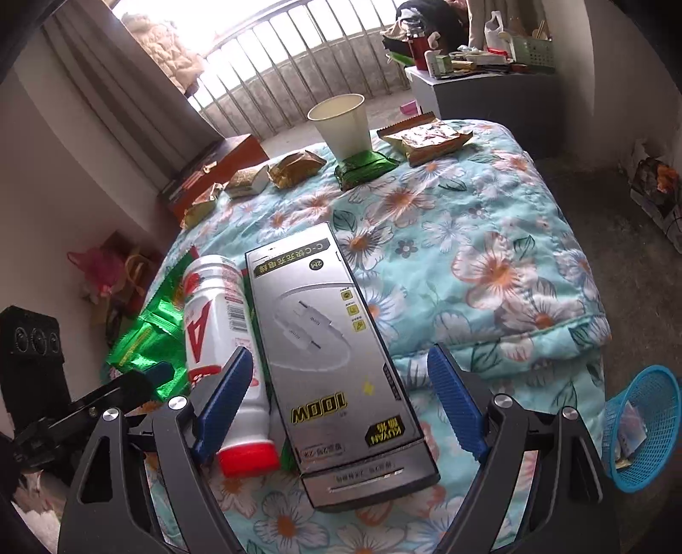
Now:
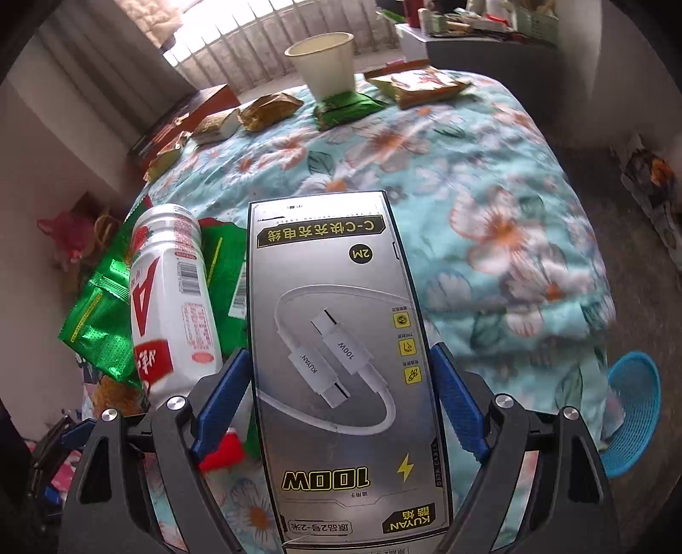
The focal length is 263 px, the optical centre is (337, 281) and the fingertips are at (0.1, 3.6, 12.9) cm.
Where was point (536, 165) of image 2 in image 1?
[529, 208]
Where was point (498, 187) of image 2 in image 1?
[494, 233]
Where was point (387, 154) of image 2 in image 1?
[400, 211]
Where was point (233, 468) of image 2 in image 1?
[266, 482]
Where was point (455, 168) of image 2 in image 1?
[457, 219]
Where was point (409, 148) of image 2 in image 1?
[418, 204]
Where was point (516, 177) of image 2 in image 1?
[510, 222]
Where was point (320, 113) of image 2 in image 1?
[341, 173]
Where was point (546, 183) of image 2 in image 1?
[538, 223]
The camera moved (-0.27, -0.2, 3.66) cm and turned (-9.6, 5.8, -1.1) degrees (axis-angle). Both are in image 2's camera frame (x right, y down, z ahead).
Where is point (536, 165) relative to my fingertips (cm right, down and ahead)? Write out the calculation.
Same point in image 1: (529, 208)
Lens distortion: too large to triangulate
Depth ~ 14.7 cm
Right of the camera ~ 15.6 cm
Down from the camera ~ -9.1 cm
Offset = (right, down, depth) - fingertips = (15.6, -9.1, 14.7) - (0.1, 3.6, 12.9) = (15.5, -12.7, 1.8) cm
Would closing now pinch that exact spot? no
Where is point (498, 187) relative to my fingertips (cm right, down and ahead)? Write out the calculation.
Same point in image 1: (494, 233)
Lens distortion: too large to triangulate
Depth ~ 15.0 cm
Right of the camera ~ 11.2 cm
Down from the camera ~ -6.5 cm
Offset = (right, down, depth) - fingertips = (11.2, -6.5, 15.0) - (0.1, 3.6, 12.9) = (11.1, -10.1, 2.1) cm
Would closing now pinch that exact spot? no
